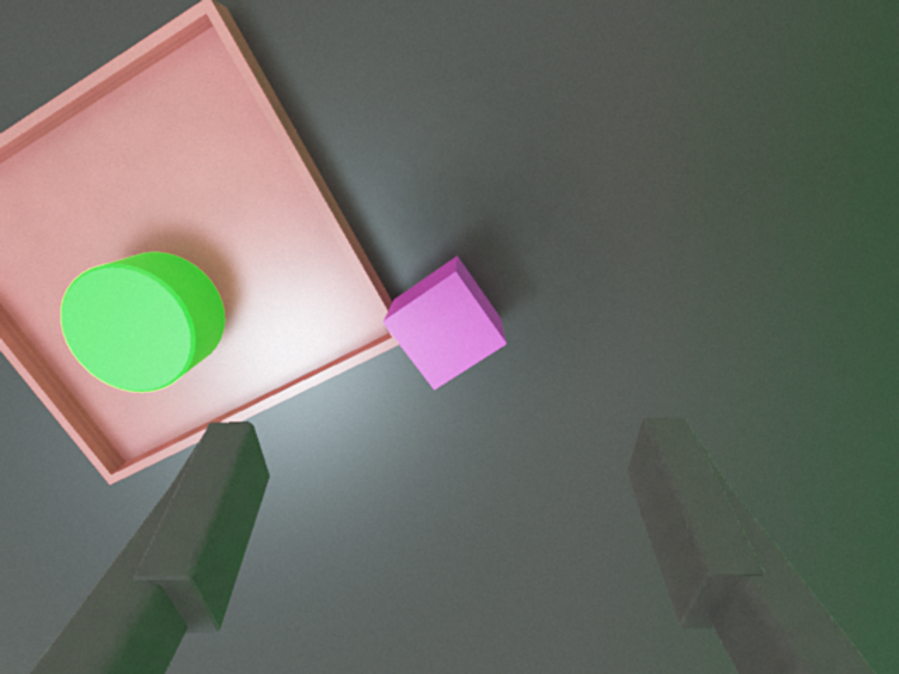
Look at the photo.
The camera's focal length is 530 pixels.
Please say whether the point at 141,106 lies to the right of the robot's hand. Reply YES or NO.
NO
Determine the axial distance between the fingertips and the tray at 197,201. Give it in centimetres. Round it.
12 cm
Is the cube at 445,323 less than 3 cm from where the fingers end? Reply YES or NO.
NO
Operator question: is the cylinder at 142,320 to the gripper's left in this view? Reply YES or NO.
YES
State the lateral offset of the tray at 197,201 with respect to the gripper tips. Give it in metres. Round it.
left 0.10 m
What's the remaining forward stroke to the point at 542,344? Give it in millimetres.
95 mm
